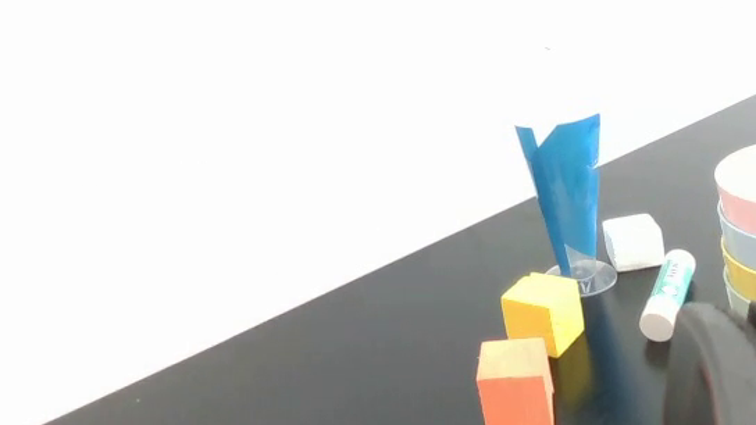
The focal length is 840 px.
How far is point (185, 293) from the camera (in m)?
0.619
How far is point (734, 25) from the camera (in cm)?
95.5
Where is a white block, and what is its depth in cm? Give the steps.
Location: (635, 245)
Edges: (606, 247), (662, 237)
Size in the image = sqrt((662 - 606)^2 + (247 - 237)^2) = 57 px
Physical size ≈ 4.1 cm
Depth = focal length * physical size / size in the image = 840 * 4.1 / 57 = 60.4 cm
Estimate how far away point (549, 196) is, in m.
0.586
